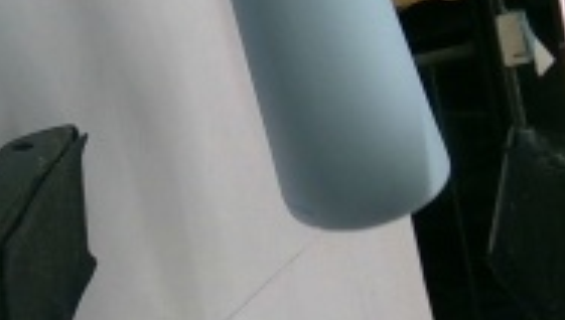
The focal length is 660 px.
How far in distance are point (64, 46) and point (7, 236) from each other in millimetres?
67

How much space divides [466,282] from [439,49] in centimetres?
59.5

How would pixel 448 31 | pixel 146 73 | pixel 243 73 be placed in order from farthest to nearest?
pixel 448 31 → pixel 243 73 → pixel 146 73

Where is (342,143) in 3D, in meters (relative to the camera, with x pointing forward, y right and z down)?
(0.106, 0.009, -0.003)

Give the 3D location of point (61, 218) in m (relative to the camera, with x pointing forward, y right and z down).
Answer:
(0.081, -0.028, 0.007)

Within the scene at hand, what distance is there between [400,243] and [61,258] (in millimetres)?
319

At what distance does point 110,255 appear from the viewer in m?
0.12

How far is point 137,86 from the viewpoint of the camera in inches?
5.70

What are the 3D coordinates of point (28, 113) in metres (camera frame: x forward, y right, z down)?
(0.110, -0.044, -0.008)

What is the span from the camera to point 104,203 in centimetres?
12.6

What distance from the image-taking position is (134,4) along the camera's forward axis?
150 millimetres

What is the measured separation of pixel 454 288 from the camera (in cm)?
172.1

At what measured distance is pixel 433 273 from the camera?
173.3 centimetres

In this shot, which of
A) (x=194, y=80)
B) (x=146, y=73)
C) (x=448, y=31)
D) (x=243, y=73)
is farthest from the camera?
(x=448, y=31)

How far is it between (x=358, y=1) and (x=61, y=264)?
0.199 feet

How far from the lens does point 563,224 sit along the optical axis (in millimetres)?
86

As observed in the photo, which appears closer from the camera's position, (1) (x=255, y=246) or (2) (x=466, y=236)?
(1) (x=255, y=246)

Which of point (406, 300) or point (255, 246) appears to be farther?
point (406, 300)

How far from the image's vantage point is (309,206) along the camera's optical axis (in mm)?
112

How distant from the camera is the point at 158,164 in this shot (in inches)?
5.80

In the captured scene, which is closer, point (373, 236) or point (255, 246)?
point (255, 246)

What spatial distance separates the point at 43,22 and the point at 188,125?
0.05 m

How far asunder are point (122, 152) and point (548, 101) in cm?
167.0
